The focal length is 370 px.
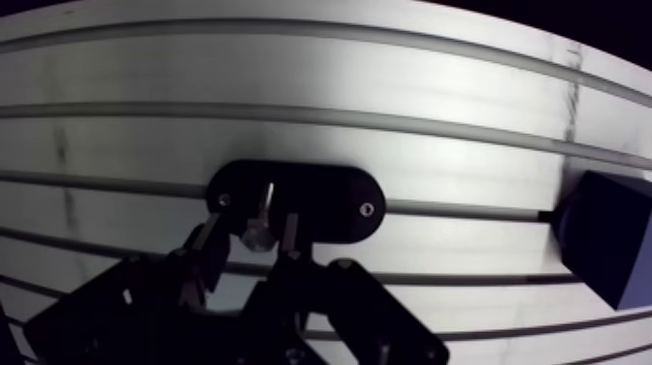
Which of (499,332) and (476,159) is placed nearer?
(476,159)

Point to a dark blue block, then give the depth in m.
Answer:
(606, 234), 0.187 m

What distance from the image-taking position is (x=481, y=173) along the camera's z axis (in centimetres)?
21.7

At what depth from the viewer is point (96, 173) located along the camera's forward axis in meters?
0.215

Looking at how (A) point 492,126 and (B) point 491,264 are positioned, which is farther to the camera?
(B) point 491,264

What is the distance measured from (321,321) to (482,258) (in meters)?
0.119

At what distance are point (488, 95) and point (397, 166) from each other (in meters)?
0.072

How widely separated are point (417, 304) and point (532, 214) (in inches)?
4.08

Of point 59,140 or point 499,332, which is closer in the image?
point 59,140

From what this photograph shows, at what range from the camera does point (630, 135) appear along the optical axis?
208mm

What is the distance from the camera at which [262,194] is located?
198 mm

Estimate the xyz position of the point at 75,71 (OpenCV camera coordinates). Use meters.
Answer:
(-0.162, -0.080, 0.195)

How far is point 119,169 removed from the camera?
0.703 feet

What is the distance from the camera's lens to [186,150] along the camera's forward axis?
0.212 meters

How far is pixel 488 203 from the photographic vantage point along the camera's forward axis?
222 mm

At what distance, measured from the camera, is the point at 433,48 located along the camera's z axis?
20.1cm

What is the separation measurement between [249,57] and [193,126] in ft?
0.171

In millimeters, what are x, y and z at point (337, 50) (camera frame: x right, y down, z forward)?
(8, -79, 196)
